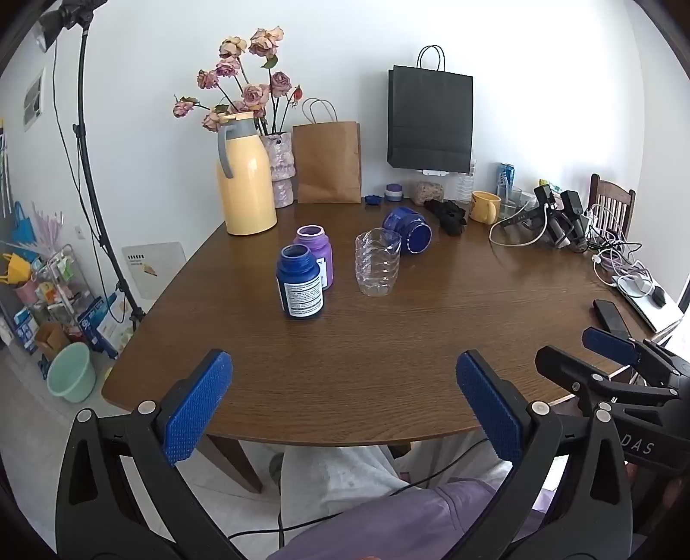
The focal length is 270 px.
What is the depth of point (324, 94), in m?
0.697
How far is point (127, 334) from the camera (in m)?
1.109
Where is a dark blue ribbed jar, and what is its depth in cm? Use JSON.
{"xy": [298, 273], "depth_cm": 34.5}
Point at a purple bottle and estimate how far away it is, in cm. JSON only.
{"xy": [312, 236], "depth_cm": 39.0}
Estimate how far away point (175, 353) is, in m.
0.317
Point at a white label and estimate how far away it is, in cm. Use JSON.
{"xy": [305, 298], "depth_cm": 36.0}
